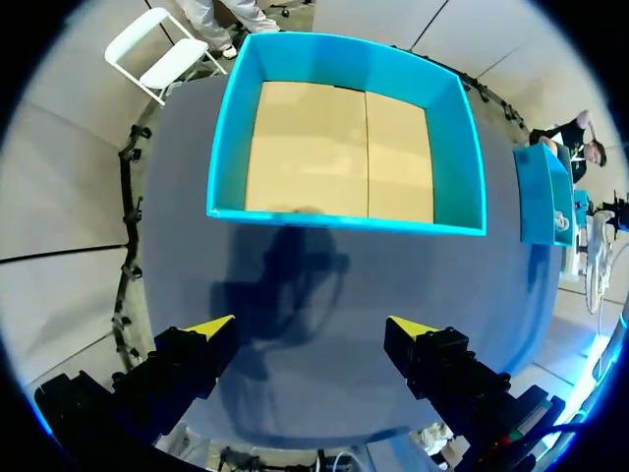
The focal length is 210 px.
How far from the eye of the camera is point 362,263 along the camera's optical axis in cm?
36.1

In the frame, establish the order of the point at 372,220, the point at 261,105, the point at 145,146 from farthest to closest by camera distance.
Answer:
the point at 145,146 > the point at 261,105 > the point at 372,220

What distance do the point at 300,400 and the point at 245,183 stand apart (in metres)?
0.46

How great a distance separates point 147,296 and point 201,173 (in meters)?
0.29

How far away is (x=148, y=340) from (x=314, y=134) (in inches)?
69.29

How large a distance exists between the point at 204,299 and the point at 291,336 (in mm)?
177

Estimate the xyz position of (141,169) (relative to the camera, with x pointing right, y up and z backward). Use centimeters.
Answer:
(-123.0, 51.0, -104.5)

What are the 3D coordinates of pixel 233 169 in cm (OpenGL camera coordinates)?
(-10.7, 9.6, -25.5)

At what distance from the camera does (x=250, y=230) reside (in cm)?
34.3

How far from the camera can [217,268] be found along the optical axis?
0.34 meters

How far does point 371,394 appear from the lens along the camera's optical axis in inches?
14.91

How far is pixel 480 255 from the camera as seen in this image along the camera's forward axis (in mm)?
384

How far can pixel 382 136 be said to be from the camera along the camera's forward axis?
34.7 centimetres

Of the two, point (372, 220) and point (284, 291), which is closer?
point (372, 220)

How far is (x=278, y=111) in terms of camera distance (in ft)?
1.08

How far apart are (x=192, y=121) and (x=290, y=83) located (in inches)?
8.45

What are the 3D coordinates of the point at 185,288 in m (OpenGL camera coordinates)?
(-0.245, -0.092, -0.338)

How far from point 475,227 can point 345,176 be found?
9.23 inches

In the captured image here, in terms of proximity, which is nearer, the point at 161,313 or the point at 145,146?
the point at 161,313

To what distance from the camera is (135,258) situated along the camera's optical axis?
1069 mm

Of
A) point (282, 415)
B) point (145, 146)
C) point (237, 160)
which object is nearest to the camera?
point (237, 160)

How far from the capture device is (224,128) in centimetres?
20.2

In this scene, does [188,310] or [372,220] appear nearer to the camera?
[372,220]
